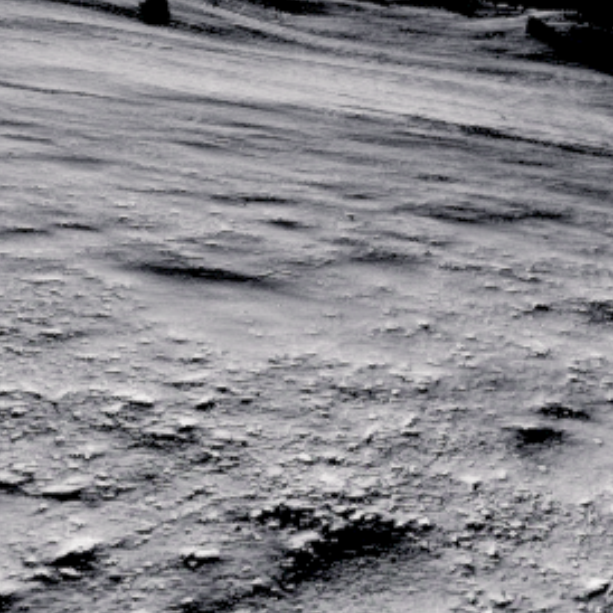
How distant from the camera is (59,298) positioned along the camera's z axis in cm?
466

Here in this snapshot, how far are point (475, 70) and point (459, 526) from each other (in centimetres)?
5821

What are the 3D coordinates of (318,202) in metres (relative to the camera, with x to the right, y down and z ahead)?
(0.20, -1.20, 8.30)

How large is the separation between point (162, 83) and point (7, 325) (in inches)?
574

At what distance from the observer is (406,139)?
48.5 feet

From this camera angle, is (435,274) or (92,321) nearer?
(92,321)

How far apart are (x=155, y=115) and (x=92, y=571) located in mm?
11451

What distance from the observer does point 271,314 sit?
15.7 ft

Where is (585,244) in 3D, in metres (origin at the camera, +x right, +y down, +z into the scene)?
(3.35, -0.74, 8.08)

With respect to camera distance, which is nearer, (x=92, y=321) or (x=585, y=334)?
(x=92, y=321)

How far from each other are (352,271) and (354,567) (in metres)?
3.57

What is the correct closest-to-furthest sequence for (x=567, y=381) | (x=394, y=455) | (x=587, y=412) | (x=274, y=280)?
(x=394, y=455)
(x=587, y=412)
(x=567, y=381)
(x=274, y=280)

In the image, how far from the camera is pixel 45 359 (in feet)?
12.7

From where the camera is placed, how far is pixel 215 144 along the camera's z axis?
36.5 ft

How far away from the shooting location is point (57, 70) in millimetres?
17188

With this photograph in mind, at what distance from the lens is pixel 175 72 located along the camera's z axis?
67.1 ft

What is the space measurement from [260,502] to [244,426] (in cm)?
58

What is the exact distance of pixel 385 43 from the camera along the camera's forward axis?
219 ft

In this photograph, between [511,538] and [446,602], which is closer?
[446,602]

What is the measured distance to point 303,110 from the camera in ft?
55.0

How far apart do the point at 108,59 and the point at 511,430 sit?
2017 cm

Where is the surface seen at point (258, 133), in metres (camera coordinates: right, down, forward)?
(-0.72, -3.03, 12.81)

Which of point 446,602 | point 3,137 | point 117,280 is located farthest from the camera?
point 3,137
